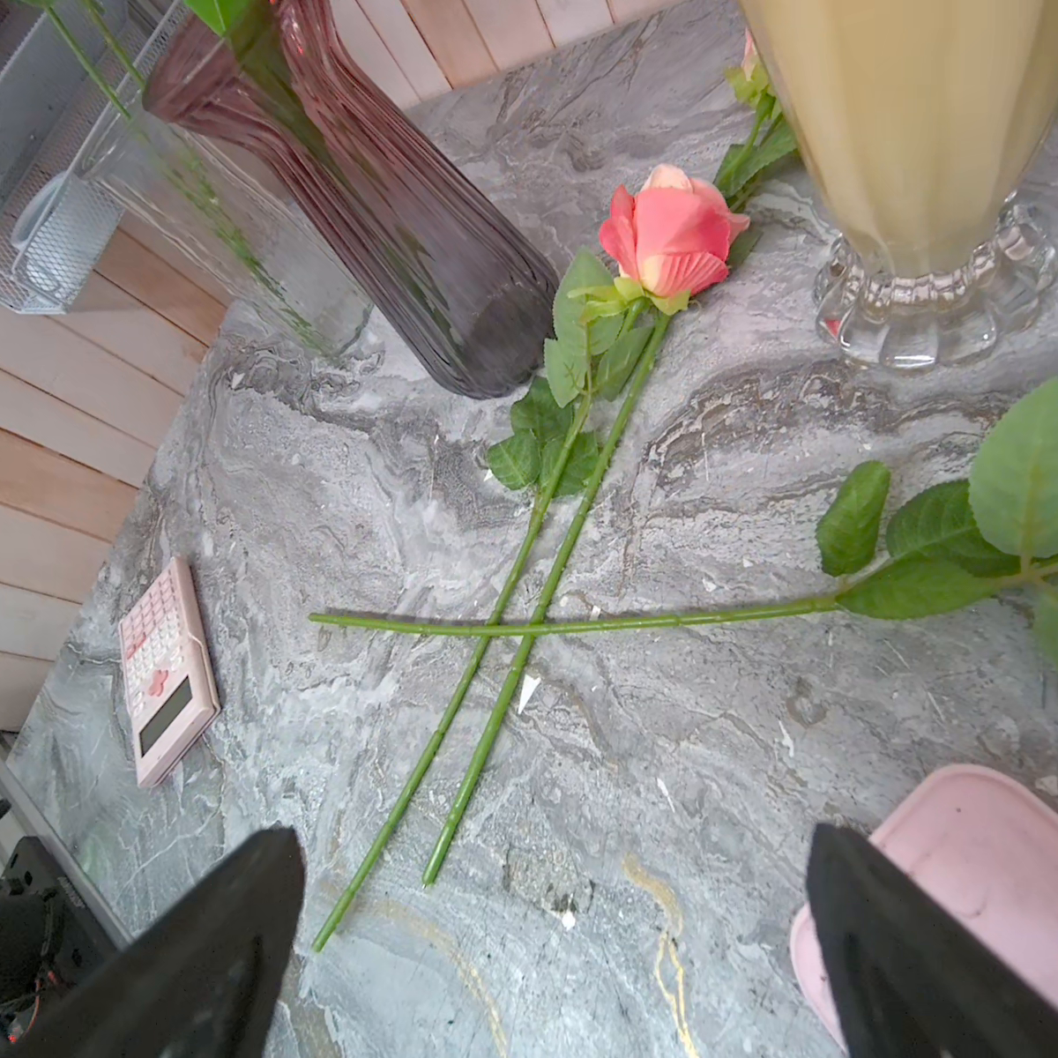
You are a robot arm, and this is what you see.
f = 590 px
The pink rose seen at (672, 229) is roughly 6.5 cm across.
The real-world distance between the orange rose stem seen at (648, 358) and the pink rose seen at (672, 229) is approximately 6.6 cm.
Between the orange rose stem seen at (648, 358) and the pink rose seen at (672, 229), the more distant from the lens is the orange rose stem.
